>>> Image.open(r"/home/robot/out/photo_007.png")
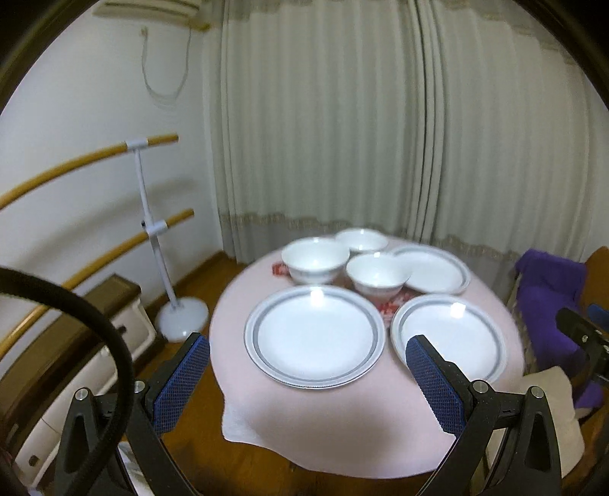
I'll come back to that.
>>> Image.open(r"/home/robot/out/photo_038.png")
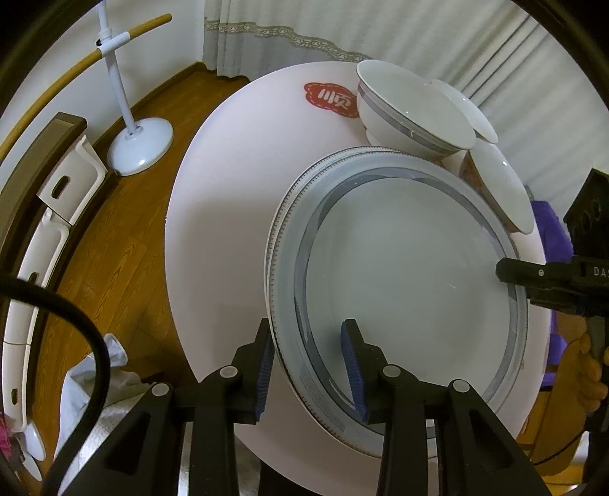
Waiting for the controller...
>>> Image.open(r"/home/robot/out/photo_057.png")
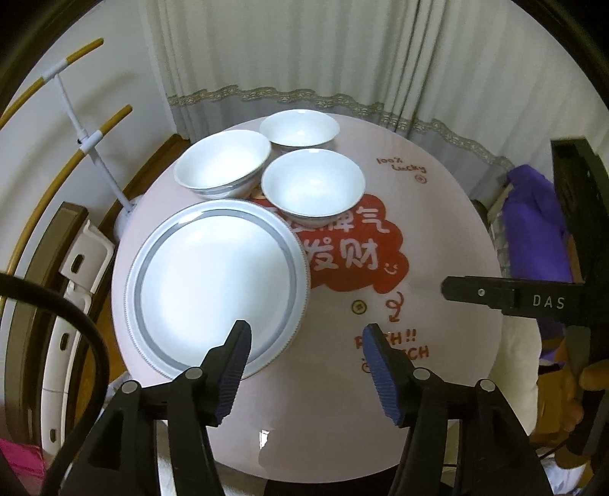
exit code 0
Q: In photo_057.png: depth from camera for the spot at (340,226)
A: 0.379 m
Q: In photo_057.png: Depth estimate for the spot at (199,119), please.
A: 1.379 m
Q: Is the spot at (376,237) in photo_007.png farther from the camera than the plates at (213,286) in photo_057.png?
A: yes
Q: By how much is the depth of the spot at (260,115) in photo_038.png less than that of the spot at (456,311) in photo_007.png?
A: 0.172 m
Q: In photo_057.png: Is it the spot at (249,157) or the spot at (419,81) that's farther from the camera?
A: the spot at (419,81)
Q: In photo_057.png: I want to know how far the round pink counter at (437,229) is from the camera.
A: 0.393 m
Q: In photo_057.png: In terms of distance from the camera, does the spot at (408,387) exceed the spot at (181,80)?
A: no
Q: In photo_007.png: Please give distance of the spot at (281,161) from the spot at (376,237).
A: 1.140 m
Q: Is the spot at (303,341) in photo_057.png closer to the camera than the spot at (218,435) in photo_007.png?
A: yes
